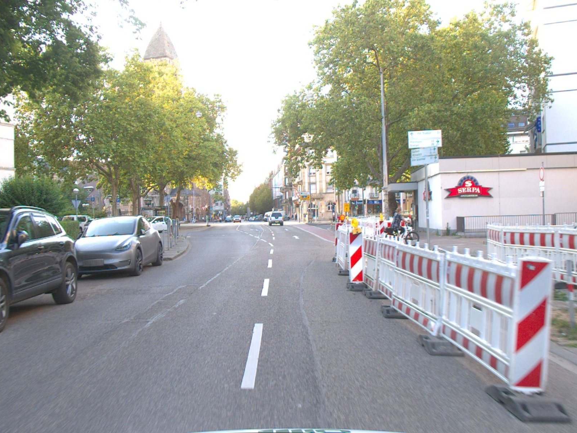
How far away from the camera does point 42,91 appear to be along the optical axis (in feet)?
54.9

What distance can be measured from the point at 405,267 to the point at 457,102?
3678cm

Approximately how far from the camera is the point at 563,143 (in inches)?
1961

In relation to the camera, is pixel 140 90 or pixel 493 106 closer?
pixel 493 106

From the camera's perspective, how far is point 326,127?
41.8 meters

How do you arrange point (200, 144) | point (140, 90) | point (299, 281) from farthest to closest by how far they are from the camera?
1. point (200, 144)
2. point (140, 90)
3. point (299, 281)

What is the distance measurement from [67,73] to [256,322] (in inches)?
456

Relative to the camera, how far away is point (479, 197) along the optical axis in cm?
3447

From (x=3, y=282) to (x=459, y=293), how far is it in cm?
614

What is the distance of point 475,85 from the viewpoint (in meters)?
44.7

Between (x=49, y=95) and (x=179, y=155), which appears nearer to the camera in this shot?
(x=49, y=95)

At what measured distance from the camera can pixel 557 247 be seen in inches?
449

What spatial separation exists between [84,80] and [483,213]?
25.2 m

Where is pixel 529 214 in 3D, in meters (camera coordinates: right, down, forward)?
(14.04, -0.14, 34.28)

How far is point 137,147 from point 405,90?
94.0ft

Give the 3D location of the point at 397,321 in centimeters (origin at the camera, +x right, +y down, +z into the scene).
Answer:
(165, 151, 884)

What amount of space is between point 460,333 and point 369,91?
1575 inches

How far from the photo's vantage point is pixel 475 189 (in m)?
34.4

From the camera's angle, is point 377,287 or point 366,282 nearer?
point 377,287

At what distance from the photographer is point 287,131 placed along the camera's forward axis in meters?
49.2

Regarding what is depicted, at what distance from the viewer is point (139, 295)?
1185cm

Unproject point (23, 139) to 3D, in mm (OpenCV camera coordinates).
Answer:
(-25471, -7025, 55413)

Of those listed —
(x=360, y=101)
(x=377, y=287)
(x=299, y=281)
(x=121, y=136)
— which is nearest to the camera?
(x=377, y=287)
